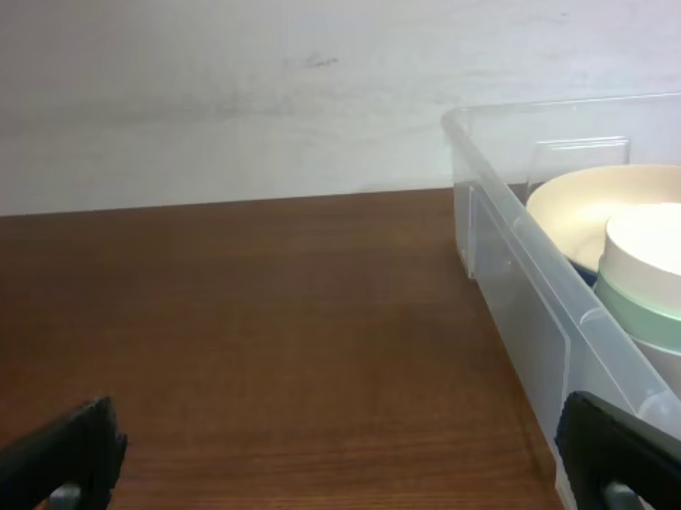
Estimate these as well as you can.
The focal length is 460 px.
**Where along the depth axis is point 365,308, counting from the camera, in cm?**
40.8 cm.

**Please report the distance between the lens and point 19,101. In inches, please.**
22.8 in.

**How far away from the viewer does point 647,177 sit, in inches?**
16.4 in.

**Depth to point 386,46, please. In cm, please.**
53.5 cm.

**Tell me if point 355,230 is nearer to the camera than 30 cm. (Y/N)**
N.

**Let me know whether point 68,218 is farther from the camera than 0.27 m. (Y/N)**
Y.

